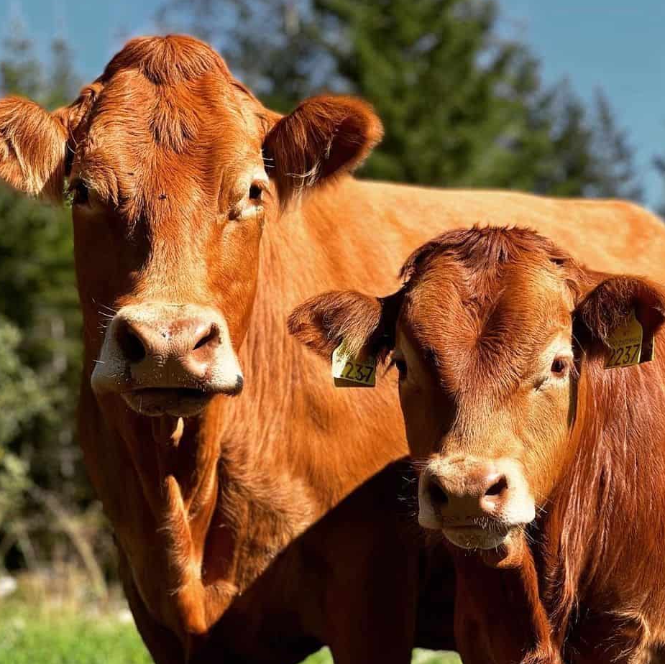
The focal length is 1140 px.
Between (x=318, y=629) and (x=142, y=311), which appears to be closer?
(x=142, y=311)

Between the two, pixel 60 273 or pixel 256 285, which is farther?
pixel 60 273

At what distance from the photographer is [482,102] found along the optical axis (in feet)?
97.6

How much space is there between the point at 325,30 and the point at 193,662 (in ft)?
88.3

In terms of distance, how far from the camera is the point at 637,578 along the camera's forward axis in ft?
12.4

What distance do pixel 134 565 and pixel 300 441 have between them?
34.5 inches

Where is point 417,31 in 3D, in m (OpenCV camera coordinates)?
(2.19, -7.77, 29.26)

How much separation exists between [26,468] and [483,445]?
1727 cm

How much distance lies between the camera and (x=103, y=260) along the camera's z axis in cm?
405

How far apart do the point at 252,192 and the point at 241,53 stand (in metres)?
27.7

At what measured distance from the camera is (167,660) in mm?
4920

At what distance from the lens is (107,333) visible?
367 centimetres

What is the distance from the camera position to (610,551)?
3885 millimetres

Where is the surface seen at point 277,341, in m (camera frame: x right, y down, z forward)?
(-0.23, 0.04, 4.78)

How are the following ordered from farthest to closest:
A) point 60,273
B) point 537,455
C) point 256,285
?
point 60,273
point 256,285
point 537,455

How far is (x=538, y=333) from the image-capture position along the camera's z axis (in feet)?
11.7

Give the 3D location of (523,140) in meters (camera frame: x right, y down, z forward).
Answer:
(5.56, -5.57, 32.90)

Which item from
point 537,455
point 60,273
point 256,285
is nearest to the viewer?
point 537,455

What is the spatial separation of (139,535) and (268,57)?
2704cm

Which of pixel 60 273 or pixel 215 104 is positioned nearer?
pixel 215 104

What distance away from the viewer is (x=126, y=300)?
3.73 meters

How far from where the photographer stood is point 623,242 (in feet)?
22.1

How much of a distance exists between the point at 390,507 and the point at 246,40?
27802mm
